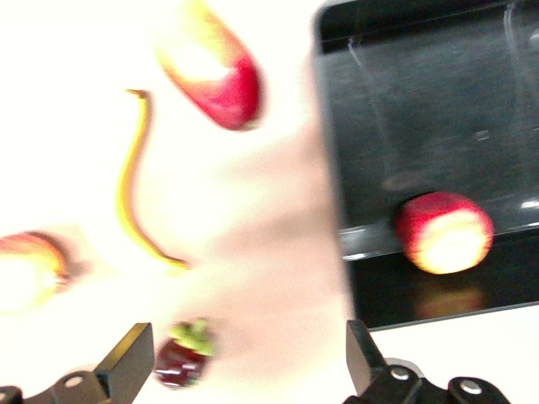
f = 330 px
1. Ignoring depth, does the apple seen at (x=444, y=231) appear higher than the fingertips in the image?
yes
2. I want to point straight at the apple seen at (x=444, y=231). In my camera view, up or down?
up
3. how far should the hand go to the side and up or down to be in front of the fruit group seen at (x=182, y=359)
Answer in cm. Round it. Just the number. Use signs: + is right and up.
(-9, -12)
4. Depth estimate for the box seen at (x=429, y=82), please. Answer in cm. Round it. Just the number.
30
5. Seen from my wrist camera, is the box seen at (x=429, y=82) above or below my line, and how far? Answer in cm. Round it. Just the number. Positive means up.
+16
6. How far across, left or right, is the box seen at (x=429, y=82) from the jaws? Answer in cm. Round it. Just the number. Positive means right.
+15
